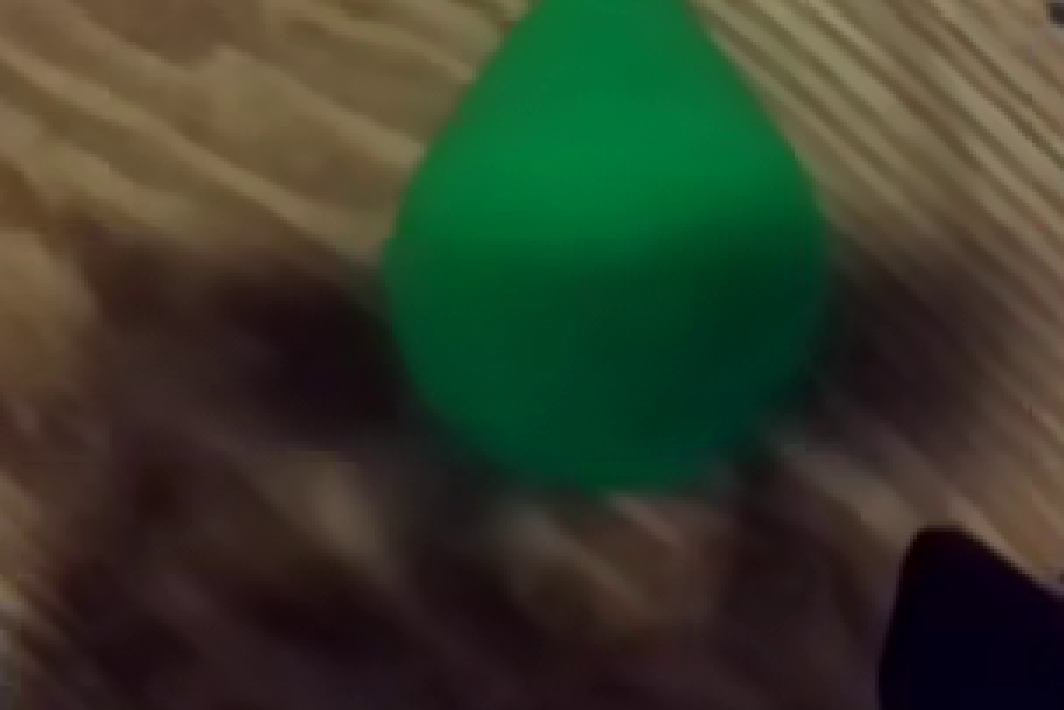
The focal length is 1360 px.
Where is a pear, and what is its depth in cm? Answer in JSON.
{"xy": [603, 264], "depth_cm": 18.9}
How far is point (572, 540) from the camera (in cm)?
24.5
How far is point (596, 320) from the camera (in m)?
0.190
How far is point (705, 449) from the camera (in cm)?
19.5
